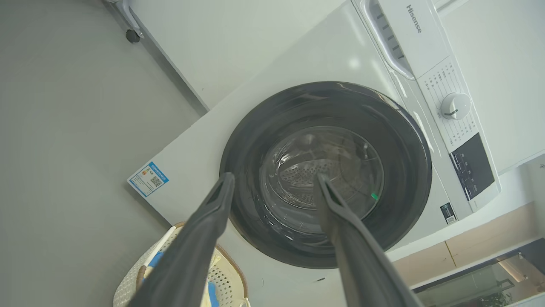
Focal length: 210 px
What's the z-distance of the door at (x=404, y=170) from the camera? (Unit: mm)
Approximately 462 mm.
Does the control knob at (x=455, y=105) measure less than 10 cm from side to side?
Yes.
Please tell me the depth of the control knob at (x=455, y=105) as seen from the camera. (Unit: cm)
Approximately 43.6 cm.
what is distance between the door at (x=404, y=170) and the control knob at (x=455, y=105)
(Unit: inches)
Approximately 6.9 in.
